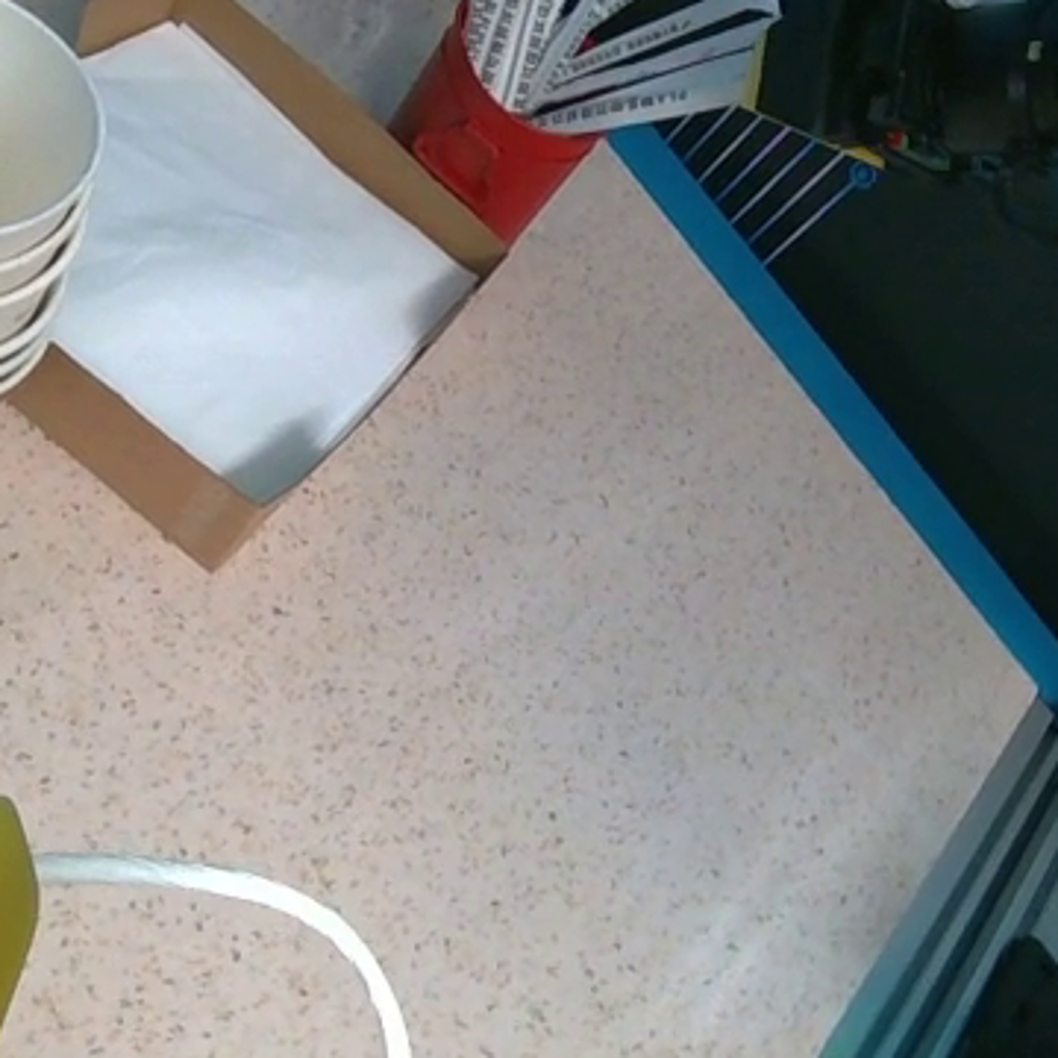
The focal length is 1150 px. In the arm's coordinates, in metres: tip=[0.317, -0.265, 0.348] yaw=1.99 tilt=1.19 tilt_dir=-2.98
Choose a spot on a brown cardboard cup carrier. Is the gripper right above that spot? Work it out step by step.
Brown cardboard cup carrier: at (189, 501)
Going straight down, the gripper lands: below the picture
Error right in the picture ≈ 0.019 m
Error up in the picture ≈ 0.210 m
Picture right, in the arm's axes = (cos(yaw), sin(yaw)) = (cos(1.99), sin(1.99)) = (-0.407, 0.913)
Picture up, in the arm's axes = (-sin(yaw), cos(yaw)) = (-0.913, -0.407)
Move = error right × picture right + error up × picture up = 0.019 × (-0.407, 0.913) + 0.210 × (-0.913, -0.407) = (-0.199, -0.068) m
Target = tip + move = (0.317, -0.265) + (-0.199, -0.068) = (0.118, -0.333) m
Distance to move = √((-0.199)² + (-0.068)²) = 0.210 m
Lined up (within 0.02 m)? 0.210 ≥ 0.02, so no
